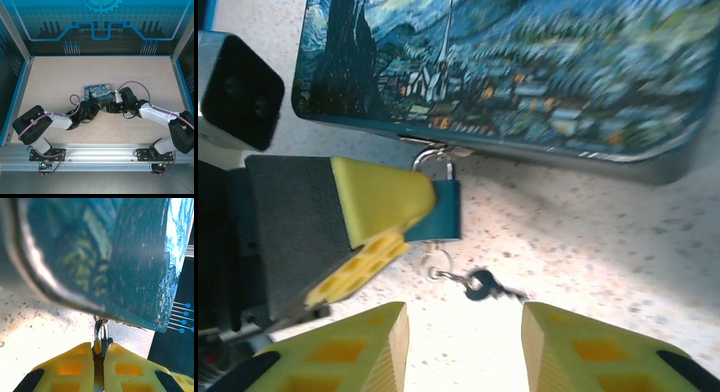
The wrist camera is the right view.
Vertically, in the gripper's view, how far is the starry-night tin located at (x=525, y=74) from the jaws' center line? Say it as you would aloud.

Six centimetres up

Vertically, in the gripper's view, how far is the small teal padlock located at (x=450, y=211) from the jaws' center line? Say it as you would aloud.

One centimetre up

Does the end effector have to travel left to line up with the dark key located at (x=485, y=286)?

No

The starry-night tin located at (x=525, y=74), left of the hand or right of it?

Right

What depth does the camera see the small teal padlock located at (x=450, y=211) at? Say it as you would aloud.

Thirteen centimetres

